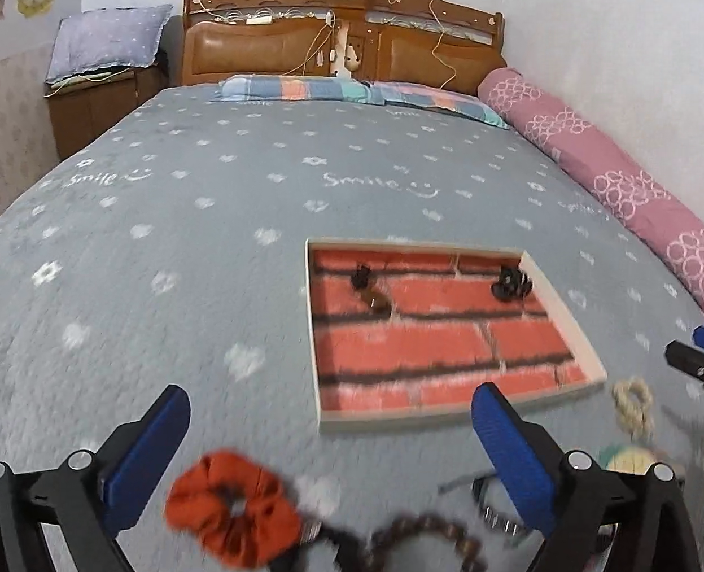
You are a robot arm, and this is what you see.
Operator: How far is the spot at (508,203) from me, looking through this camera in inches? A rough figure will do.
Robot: It's about 28 inches away.
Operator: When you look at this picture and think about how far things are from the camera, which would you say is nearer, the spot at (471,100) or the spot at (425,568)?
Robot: The spot at (425,568).
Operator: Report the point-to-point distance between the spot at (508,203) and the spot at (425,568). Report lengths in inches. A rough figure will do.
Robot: roughly 28 inches
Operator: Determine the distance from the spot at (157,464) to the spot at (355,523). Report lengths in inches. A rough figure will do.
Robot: I'd say 8 inches.
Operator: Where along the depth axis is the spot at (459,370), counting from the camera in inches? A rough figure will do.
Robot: Looks like 14 inches.
